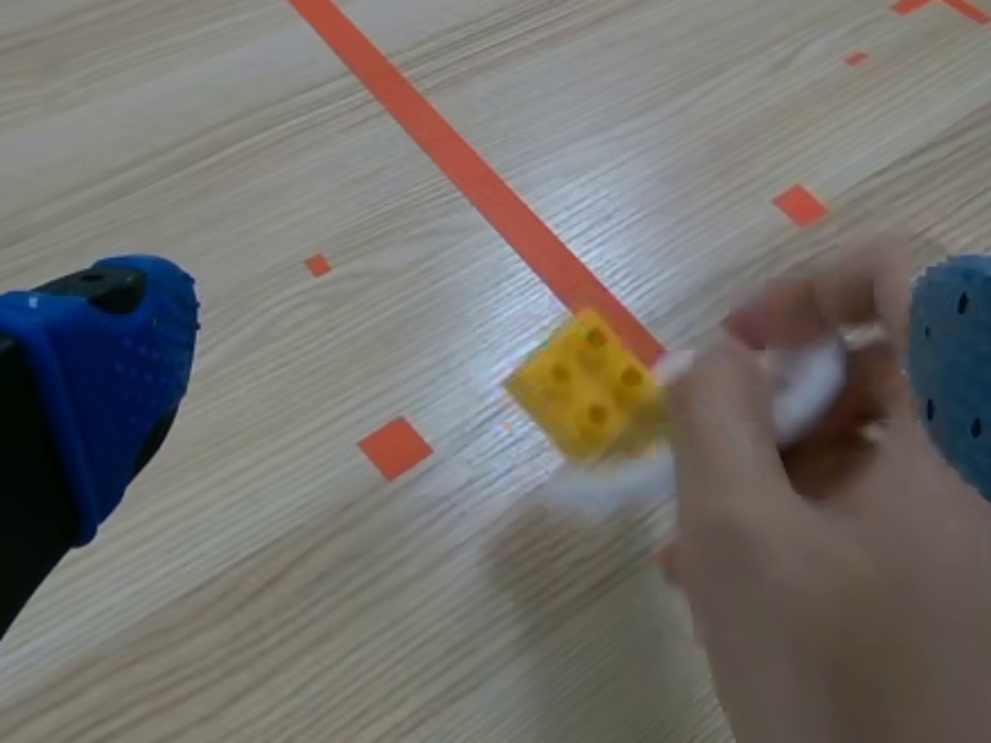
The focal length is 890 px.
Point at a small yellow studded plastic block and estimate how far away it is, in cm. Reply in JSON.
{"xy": [583, 387], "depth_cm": 25.5}
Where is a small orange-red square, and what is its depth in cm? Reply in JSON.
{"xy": [393, 446], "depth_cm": 32.1}
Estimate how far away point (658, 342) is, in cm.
35.3
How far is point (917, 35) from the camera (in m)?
0.49
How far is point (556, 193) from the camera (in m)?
0.40
